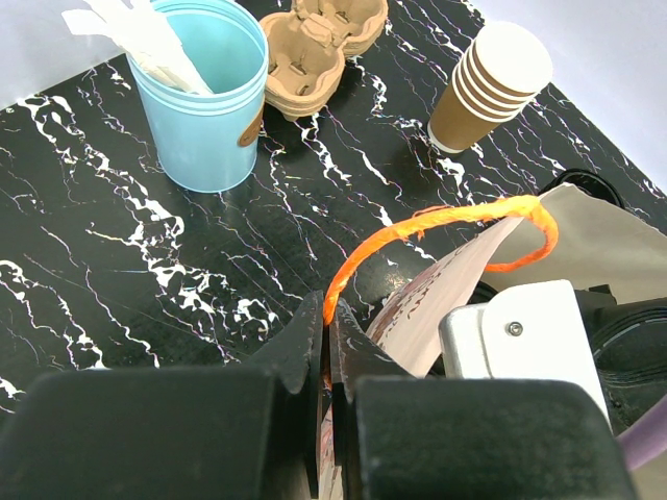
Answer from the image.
<question>How distant is the spot at column 110, row 249 from the spot at column 125, row 297? (Unit: metres) Reply in plain English.</question>
<answer>Between the spot at column 125, row 297 and the spot at column 110, row 249, the distance is 0.051 metres.</answer>
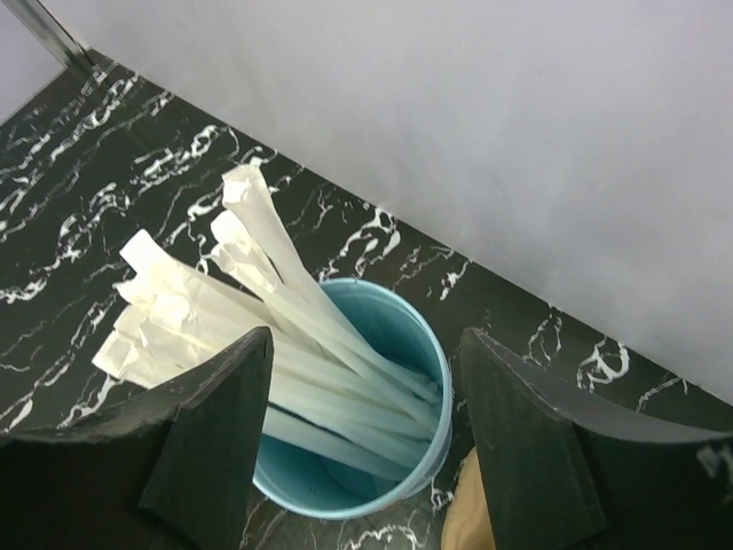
<question>How distant is the spot at column 535, row 334 from the spot at column 270, row 481? (Unit: metres) Reply in plain English.</question>
<answer>Between the spot at column 270, row 481 and the spot at column 535, row 334, the distance is 0.235 metres.</answer>
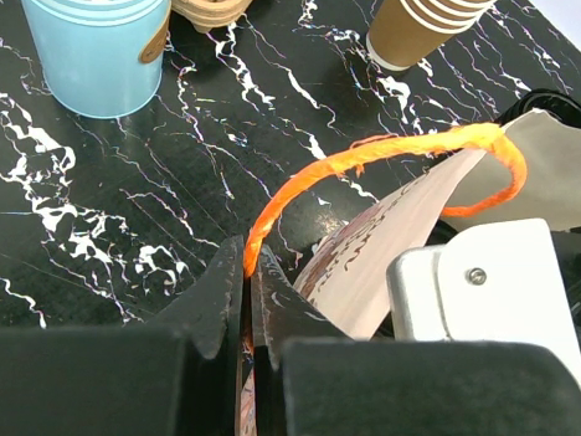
<question>How distant is the spot at column 553, row 265 from the spot at column 426, row 339? (Unit: metres) Reply in plain English.</question>
<answer>Between the spot at column 426, row 339 and the spot at column 553, row 265, the distance is 0.041 metres.</answer>
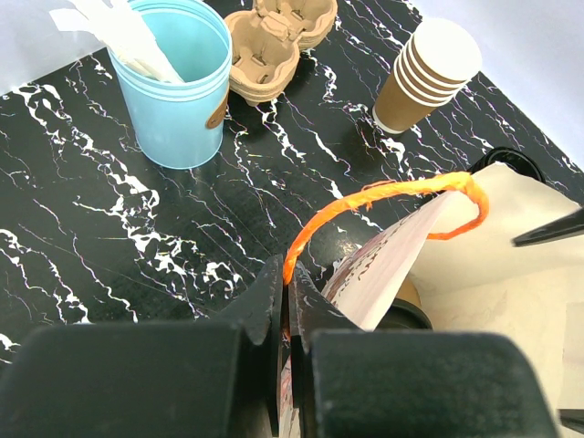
<question>How distant is the spot at column 298, row 182 from the spot at column 47, row 282? (Unit: metres) Reply in plain English.</question>
<answer>Between the spot at column 47, row 282 and the spot at column 298, row 182, the distance is 0.305 metres.</answer>
